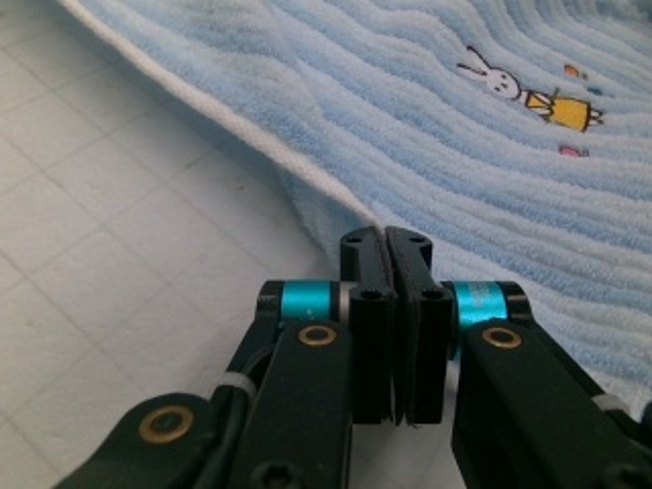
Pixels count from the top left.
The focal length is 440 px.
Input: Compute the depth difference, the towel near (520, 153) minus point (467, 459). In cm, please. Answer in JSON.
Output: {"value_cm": 8.5}
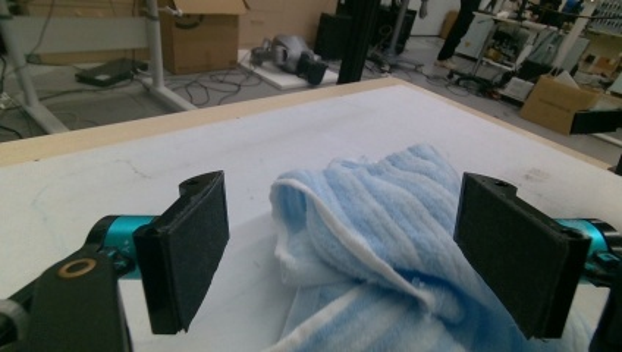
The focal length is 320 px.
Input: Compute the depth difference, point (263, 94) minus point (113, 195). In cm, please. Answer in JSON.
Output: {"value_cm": 194.0}
